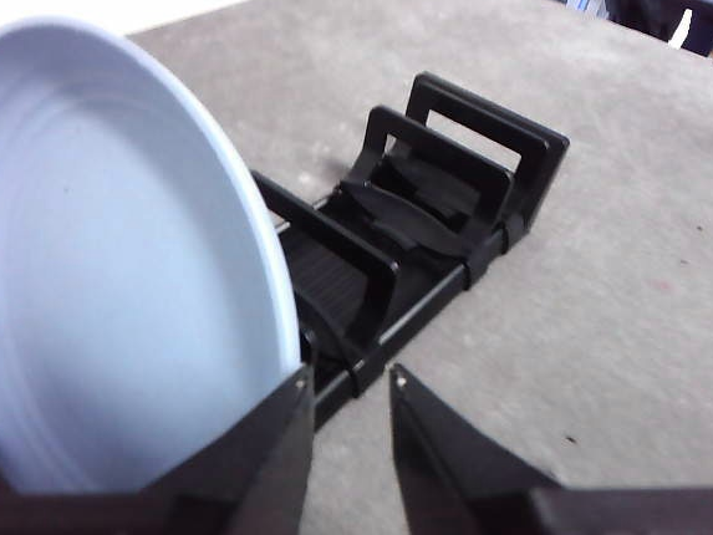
[INFO] the spot at pixel [545, 47] depth: 26.3 inches.
[INFO] the spot at pixel [265, 407] → the spot at pixel [35, 372] length: 6.2 inches.
[INFO] distance the spot at pixel [125, 460] to the spot at pixel [539, 227]: 13.0 inches.
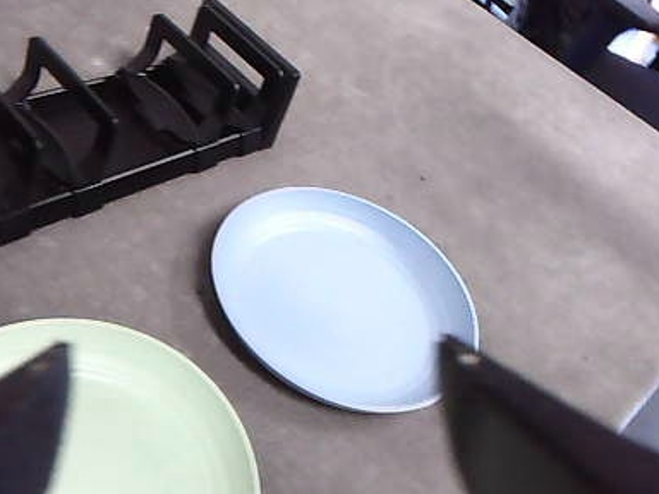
[INFO] the spot at pixel [603, 393] depth: 24.1 inches.
[INFO] the spot at pixel [529, 434] → the spot at pixel [311, 131] length: 24.5 inches.
[INFO] distance the spot at pixel [333, 234] to the spot at pixel [495, 265]: 5.8 inches.
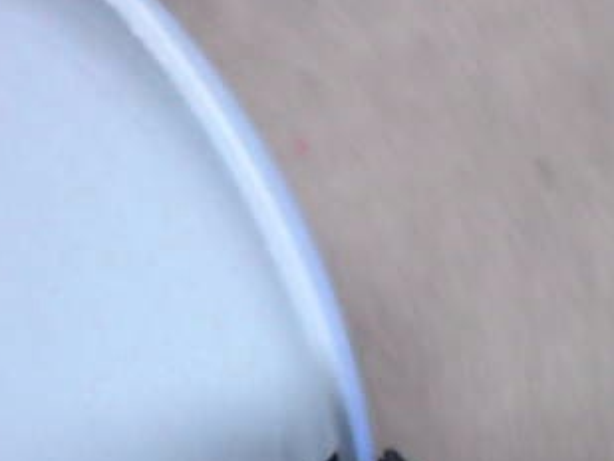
[INFO] the spot at pixel [128, 310] depth: 5.9 inches.
[INFO] the spot at pixel [376, 275] → the spot at pixel [128, 310] length: 9.8 inches.
[INFO] distance the spot at pixel [26, 342] to the spot at pixel [24, 235]: 0.8 inches.
